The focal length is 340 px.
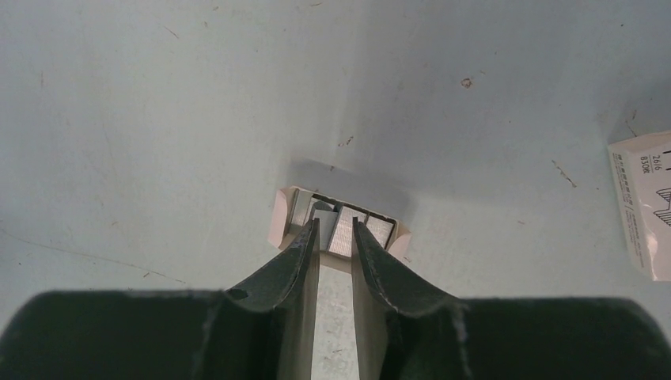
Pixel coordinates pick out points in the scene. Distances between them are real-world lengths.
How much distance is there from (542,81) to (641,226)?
68mm

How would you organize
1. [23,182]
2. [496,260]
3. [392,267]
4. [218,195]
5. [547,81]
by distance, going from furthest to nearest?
1. [23,182]
2. [218,195]
3. [496,260]
4. [547,81]
5. [392,267]

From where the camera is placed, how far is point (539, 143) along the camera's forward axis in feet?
0.47

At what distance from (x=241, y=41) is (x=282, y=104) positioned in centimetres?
3.5

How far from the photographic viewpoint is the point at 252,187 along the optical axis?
18.0 centimetres

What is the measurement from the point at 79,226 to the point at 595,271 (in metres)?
0.29

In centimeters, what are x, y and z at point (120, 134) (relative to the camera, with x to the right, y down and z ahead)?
(-12.2, -3.1, 19.0)

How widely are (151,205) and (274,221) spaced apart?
0.281 ft

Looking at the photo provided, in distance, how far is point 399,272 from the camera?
9.1cm

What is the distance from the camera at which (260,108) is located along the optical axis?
167mm

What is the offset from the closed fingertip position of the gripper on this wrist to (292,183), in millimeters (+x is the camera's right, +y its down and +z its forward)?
(-22, -20, 25)

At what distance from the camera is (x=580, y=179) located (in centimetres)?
14.4

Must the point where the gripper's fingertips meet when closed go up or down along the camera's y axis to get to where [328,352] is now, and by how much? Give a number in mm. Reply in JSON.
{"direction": "down", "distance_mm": 78}

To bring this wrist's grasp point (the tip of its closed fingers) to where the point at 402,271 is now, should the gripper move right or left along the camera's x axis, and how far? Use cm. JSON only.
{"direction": "right", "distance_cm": 1.9}

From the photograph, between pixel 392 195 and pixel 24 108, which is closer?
pixel 392 195

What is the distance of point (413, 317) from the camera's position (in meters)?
0.04

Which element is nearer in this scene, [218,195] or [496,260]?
[496,260]

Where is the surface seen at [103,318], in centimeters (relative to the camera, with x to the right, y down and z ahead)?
(-2.2, 1.2, 3.2)

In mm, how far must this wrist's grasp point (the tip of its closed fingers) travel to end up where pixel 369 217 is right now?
22

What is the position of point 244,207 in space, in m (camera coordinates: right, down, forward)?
(-0.051, 0.010, 0.185)

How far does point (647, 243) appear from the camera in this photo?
129 mm

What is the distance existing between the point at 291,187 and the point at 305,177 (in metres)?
0.01

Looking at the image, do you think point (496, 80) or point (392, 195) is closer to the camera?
point (496, 80)

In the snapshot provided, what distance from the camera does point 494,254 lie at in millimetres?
161

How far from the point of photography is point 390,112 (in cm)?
15.4

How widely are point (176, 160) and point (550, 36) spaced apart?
0.19 meters

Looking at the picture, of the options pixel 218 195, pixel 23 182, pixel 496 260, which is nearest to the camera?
pixel 496 260
